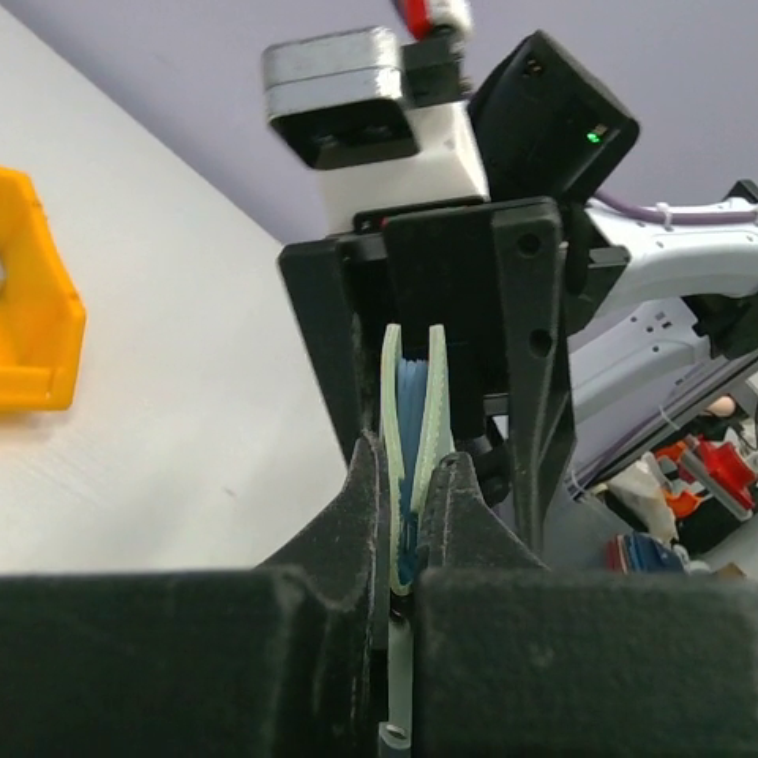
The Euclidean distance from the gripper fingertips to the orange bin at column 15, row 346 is 428 mm.
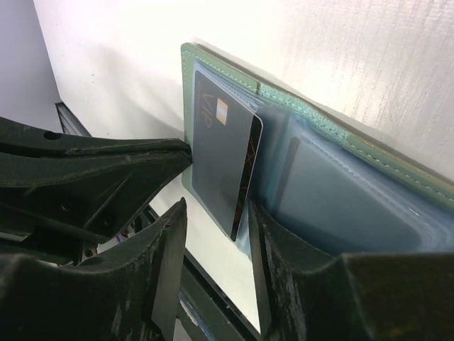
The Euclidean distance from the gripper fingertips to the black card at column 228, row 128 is 43 mm.
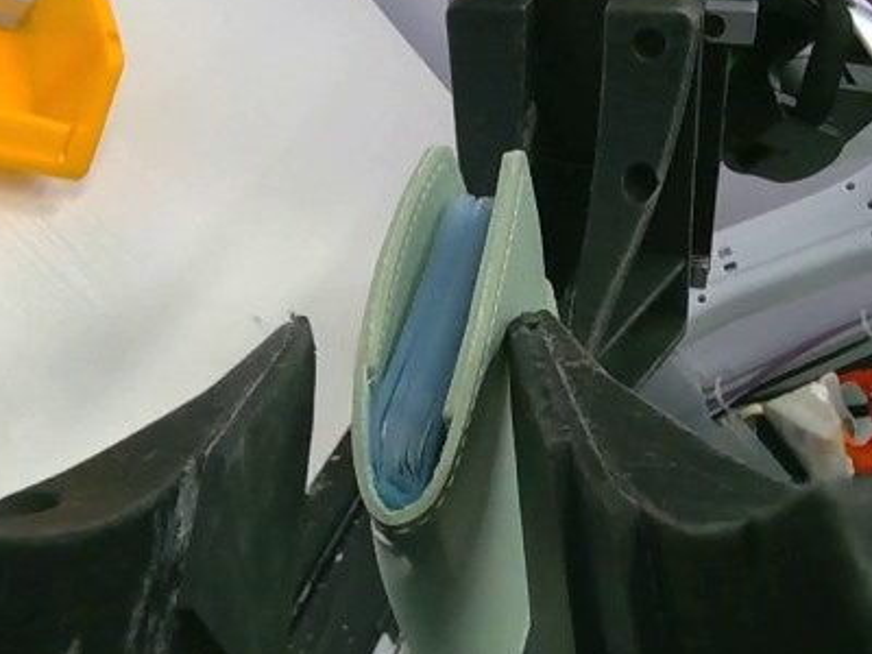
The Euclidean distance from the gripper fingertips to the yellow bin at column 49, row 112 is 388 mm.
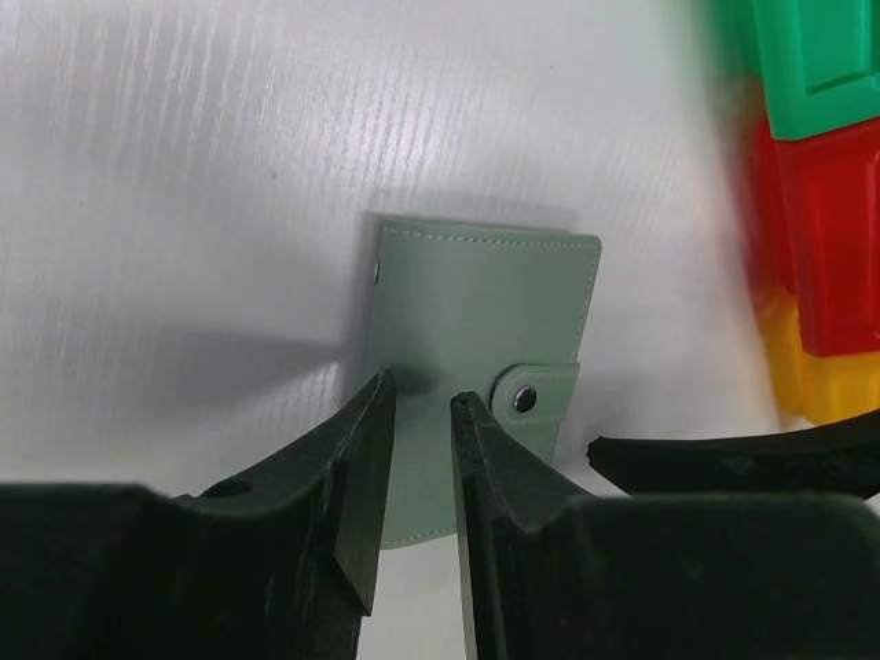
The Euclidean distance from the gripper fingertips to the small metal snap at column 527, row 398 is 42 mm.
